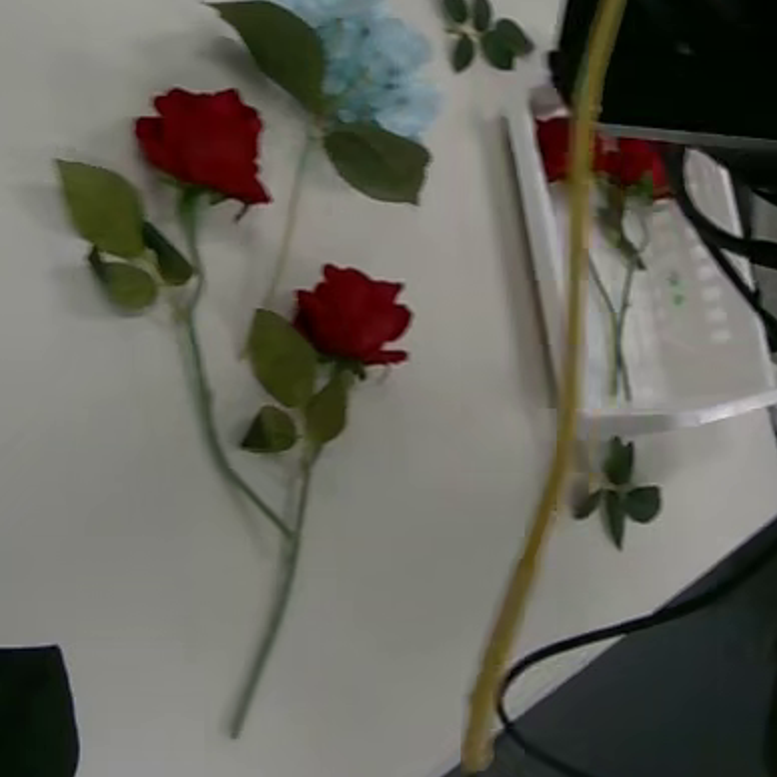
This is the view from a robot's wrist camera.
Q: Loading items starting from the right side of the image, is the blue hydrangea loaded before or after the red rose at column 219, row 145?
A: before
Q: Would it be false to say the blue hydrangea is to the right of the red rose at column 219, row 145 from the camera's view?
A: no
